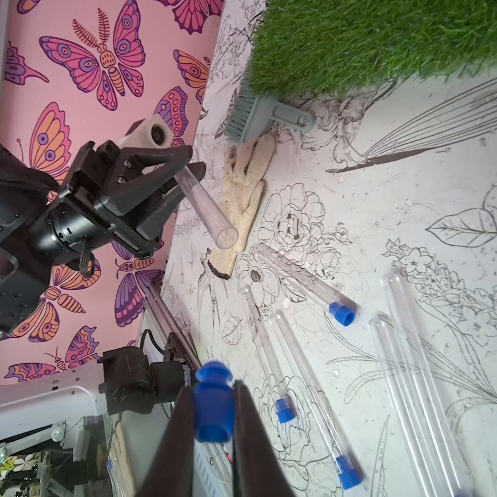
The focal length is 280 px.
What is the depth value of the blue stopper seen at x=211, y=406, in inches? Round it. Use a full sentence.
The blue stopper seen at x=211, y=406 sits 3 in from the camera.

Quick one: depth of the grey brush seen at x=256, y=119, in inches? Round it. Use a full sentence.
The distance between the lens and the grey brush seen at x=256, y=119 is 16 in.

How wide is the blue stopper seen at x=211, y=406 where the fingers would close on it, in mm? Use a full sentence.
To grasp the blue stopper seen at x=211, y=406, the gripper must open about 12 mm.

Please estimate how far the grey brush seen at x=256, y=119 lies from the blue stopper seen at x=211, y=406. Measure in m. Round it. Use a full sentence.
The estimated distance from the blue stopper seen at x=211, y=406 to the grey brush seen at x=256, y=119 is 0.40 m.

